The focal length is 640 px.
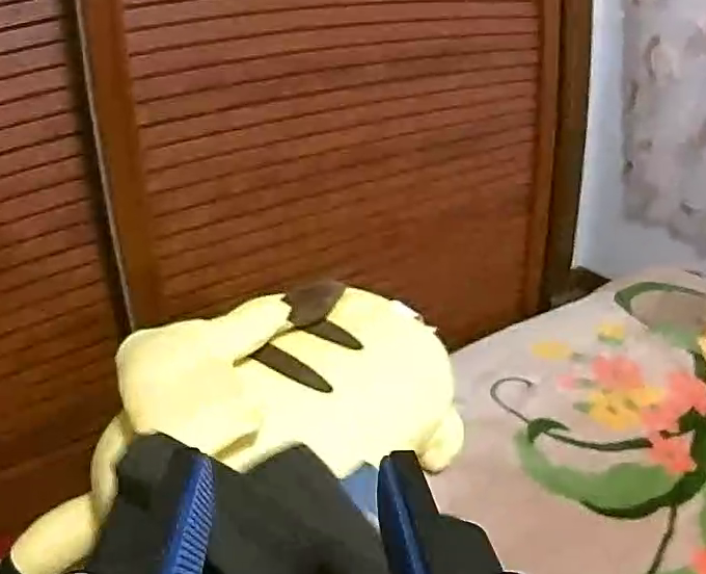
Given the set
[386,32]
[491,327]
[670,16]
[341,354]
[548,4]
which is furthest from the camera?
[670,16]

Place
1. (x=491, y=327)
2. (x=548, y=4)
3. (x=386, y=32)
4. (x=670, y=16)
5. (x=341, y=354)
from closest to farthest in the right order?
(x=341, y=354), (x=386, y=32), (x=548, y=4), (x=491, y=327), (x=670, y=16)

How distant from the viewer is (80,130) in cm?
59.5

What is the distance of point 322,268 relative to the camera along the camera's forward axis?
83.4 cm

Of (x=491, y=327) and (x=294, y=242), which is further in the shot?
(x=491, y=327)

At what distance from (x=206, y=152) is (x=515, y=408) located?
0.453 meters

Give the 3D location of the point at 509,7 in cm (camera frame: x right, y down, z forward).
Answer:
(23.0, -39.9, 86.2)

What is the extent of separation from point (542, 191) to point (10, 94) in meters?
0.828

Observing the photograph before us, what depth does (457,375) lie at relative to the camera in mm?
794

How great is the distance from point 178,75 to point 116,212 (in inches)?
6.02

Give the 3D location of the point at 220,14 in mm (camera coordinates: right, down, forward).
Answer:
(-130, -279, 617)

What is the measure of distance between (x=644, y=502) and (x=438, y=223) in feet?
1.578

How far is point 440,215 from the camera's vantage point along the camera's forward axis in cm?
93.0

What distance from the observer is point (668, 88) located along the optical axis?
5.230 ft

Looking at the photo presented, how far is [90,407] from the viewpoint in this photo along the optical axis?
71.5 cm

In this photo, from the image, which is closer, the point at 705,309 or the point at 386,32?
the point at 386,32

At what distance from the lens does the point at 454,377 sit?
0.788 meters

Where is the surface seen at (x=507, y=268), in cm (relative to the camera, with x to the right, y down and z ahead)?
(25.9, -3.1, 107.8)

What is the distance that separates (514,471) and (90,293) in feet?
1.617

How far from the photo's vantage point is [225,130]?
0.676m

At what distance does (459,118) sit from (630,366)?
1.353 feet

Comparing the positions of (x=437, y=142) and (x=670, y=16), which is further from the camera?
(x=670, y=16)

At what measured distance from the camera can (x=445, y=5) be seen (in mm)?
793
